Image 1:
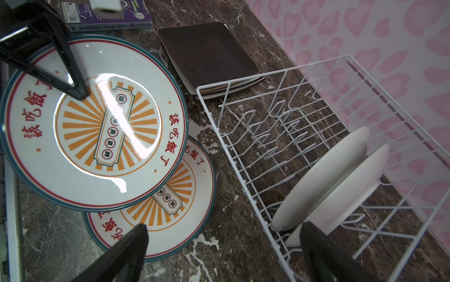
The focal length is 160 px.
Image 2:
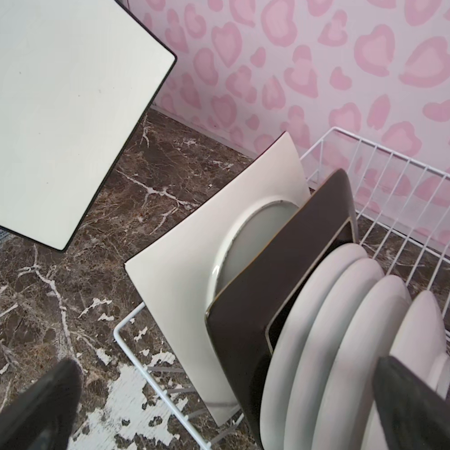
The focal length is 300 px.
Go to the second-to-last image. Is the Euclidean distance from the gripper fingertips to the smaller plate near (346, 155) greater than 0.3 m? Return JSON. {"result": false}
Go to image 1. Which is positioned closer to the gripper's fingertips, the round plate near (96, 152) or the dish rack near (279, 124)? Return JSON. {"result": "round plate"}
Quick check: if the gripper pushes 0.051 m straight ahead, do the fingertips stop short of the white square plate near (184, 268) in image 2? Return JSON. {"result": true}
